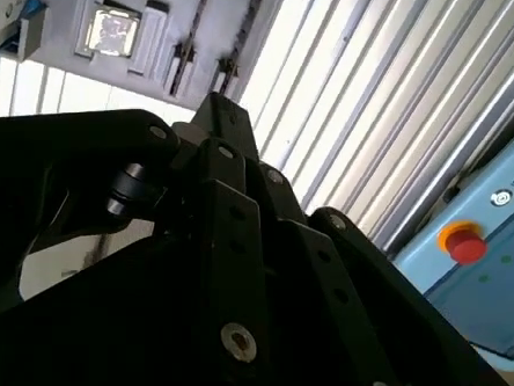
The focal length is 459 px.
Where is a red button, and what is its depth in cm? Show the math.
Location: (466, 242)
Edges: (454, 223), (468, 263)
Span in the image = √((468 - 454)² + (263 - 223)²) = 42 px
Actual span ≈ 3.5 cm
Distance = focal length × actual span / span in the image = 459 × 3.5 / 42 = 38.2 cm
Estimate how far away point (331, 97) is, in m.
0.38
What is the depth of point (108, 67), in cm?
35.9
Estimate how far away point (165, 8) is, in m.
0.34
